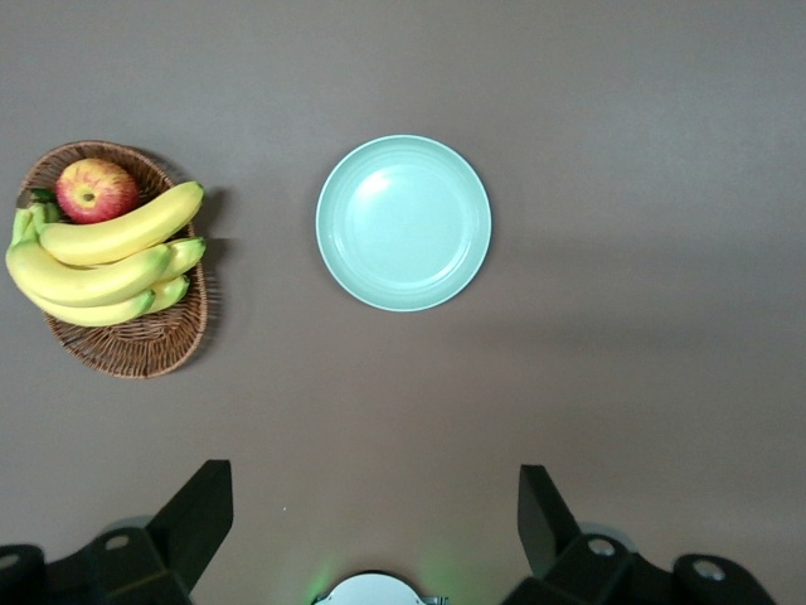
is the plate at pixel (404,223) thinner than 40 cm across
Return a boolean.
True
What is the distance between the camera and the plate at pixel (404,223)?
About 57.3 cm
